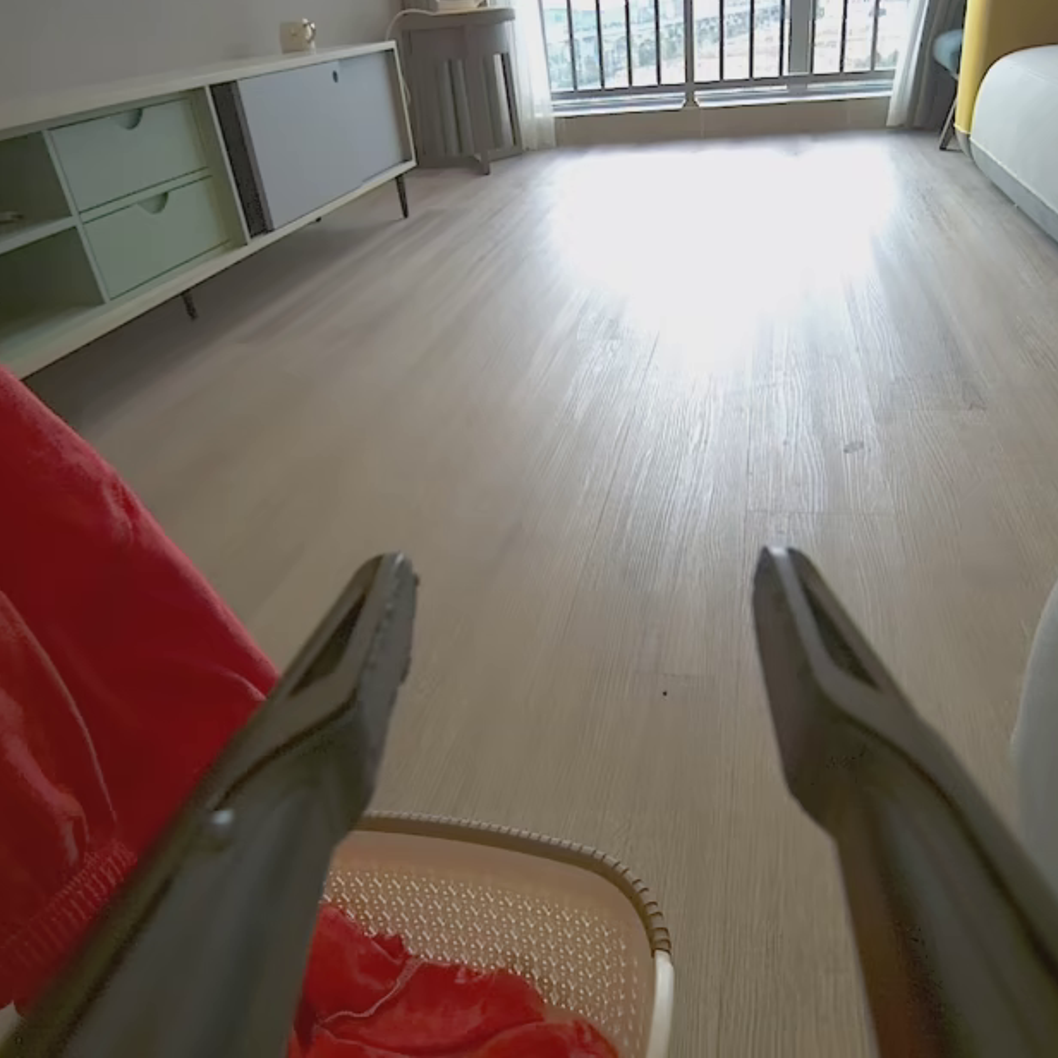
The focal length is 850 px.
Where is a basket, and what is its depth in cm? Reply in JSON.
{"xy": [497, 897], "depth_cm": 48.7}
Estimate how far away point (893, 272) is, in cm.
181.1
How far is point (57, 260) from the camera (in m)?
1.462
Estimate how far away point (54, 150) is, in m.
1.370
